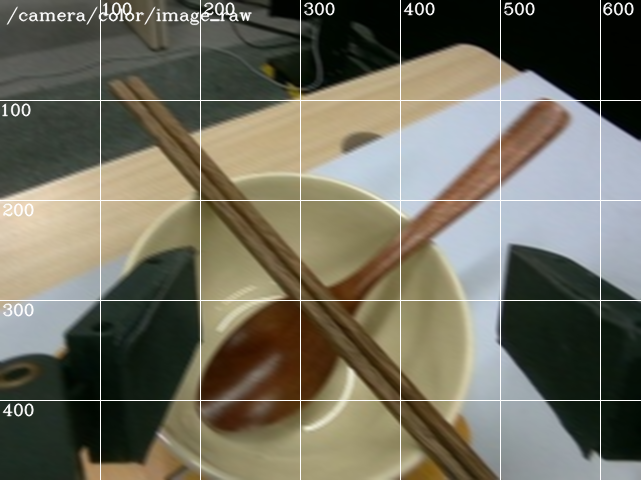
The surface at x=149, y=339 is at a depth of 7.1 cm.
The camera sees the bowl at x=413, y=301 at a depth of 18.2 cm.
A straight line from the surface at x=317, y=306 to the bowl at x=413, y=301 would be 5.8 cm long.
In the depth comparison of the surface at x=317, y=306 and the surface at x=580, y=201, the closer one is the surface at x=317, y=306.
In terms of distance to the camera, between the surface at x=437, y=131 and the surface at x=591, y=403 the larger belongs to the surface at x=437, y=131.
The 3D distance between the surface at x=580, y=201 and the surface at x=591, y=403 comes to 29.7 cm.
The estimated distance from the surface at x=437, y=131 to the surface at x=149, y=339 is 31.2 cm.
